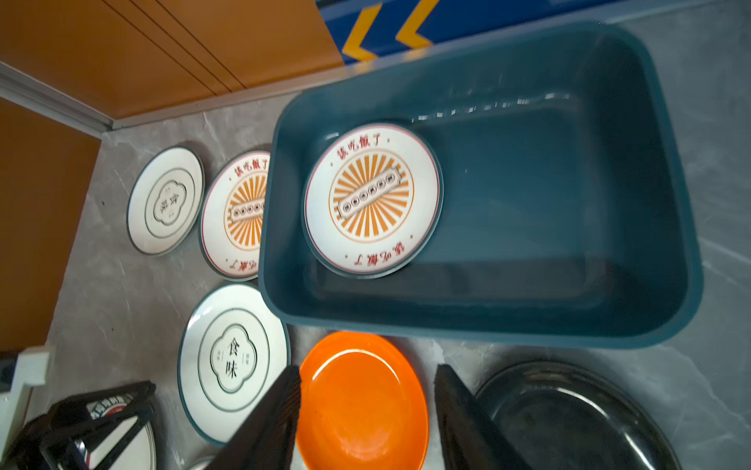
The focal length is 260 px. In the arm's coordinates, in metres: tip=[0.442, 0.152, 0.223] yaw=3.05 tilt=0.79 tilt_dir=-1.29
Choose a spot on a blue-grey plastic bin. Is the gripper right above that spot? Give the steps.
Blue-grey plastic bin: at (559, 257)
Going straight down, the gripper lands at: (420, 335)
Offset right in the picture: about 0.127 m
Offset up in the picture: about 0.063 m
Picture right, in the arm's axes = (cos(yaw), sin(yaw)) = (cos(3.05), sin(3.05)) = (-0.996, 0.091)
Picture up, in the arm's axes = (-sin(yaw), cos(yaw)) = (-0.091, -0.996)
Move = offset right * picture right + offset up * picture up = 0.127 * (-0.996, 0.091) + 0.063 * (-0.091, -0.996) = (-0.132, -0.051) m
Goal = tip + move = (0.442, 0.152) + (-0.132, -0.051) = (0.310, 0.101) m
Length of the move = sqrt((-0.132)^2 + (-0.051)^2) = 0.142 m
Lined up (within 0.02 m)? 0.142 >= 0.02, so no
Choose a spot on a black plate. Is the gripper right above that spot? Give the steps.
Black plate: at (569, 422)
Going straight down, the gripper lands at: (420, 335)
Offset right in the picture: about 0.113 m
Offset up in the picture: about -0.068 m
Picture right, in the arm's axes = (cos(yaw), sin(yaw)) = (cos(3.05), sin(3.05)) = (-0.996, 0.091)
Picture up, in the arm's axes = (-sin(yaw), cos(yaw)) = (-0.091, -0.996)
Move = offset right * picture right + offset up * picture up = 0.113 * (-0.996, 0.091) + (-0.068) * (-0.091, -0.996) = (-0.106, 0.078) m
Goal = tip + move = (0.442, 0.152) + (-0.106, 0.078) = (0.336, 0.230) m
Length of the move = sqrt((-0.106)^2 + 0.078^2) = 0.132 m
Lined up (within 0.02 m)? 0.132 >= 0.02, so no
